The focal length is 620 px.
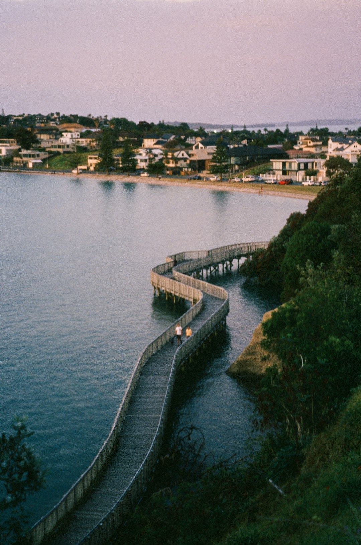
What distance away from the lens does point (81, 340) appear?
41.8 m

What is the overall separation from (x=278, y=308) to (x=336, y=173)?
29.2 meters

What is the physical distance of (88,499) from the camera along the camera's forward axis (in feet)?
71.7

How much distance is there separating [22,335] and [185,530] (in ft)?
88.7

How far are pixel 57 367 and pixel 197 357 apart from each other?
28.2 feet

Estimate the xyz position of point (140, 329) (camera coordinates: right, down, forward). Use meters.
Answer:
(-2.89, 4.08, 44.78)

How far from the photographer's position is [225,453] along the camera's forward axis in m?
27.2

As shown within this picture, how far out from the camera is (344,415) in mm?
22547

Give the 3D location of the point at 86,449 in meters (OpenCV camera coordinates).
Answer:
(-4.19, 7.92, 27.86)

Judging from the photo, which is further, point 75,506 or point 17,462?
point 75,506

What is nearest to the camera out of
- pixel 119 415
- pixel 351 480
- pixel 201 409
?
pixel 351 480

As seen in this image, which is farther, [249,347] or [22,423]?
[249,347]

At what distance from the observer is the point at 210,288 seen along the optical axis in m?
48.0

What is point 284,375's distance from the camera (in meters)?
25.5

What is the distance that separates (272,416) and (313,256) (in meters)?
23.5

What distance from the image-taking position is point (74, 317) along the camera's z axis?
46.8 m

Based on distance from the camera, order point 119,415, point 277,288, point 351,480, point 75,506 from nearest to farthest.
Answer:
1. point 351,480
2. point 75,506
3. point 119,415
4. point 277,288

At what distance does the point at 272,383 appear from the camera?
1070 inches

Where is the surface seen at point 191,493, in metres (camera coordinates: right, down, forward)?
(0.36, 7.27, 20.50)

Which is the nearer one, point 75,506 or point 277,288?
point 75,506

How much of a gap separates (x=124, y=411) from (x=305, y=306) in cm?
1020

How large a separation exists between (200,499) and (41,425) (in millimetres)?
12785

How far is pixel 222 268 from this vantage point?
205 ft
